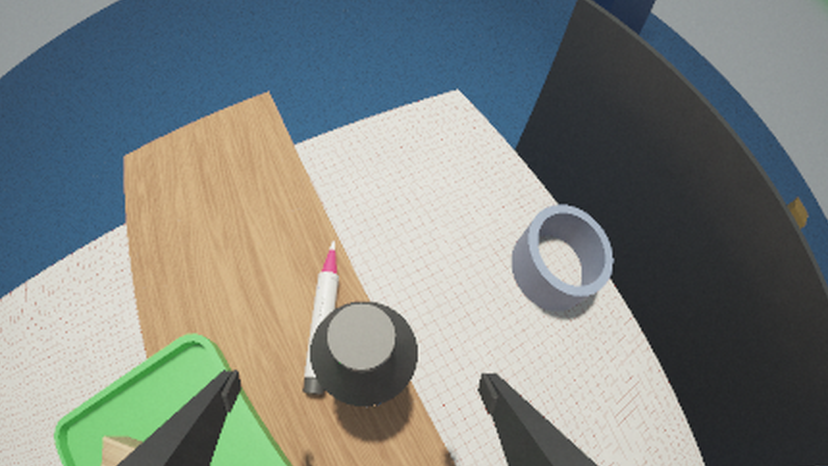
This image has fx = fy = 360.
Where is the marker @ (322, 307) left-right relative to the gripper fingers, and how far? Left: 3.4 centimetres
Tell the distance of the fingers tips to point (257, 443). 20.1 centimetres
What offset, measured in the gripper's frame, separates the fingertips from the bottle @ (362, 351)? Right: 0.1 centimetres, then up: 0.4 centimetres, then forward: 2.0 centimetres
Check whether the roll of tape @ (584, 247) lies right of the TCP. Yes
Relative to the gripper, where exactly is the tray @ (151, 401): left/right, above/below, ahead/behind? Left: 20.4 centimetres, then down: 13.2 centimetres, then forward: 11.8 centimetres
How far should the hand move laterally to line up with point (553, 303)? Right: 18.0 centimetres
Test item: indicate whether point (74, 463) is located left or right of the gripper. Left
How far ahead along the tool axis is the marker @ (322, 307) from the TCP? 16.8 centimetres
